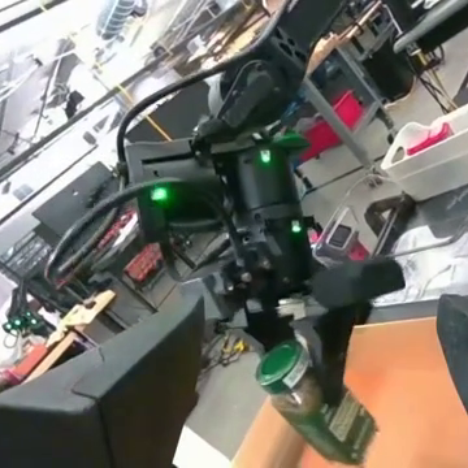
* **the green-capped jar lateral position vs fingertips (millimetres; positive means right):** 29
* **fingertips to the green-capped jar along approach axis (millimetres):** 154
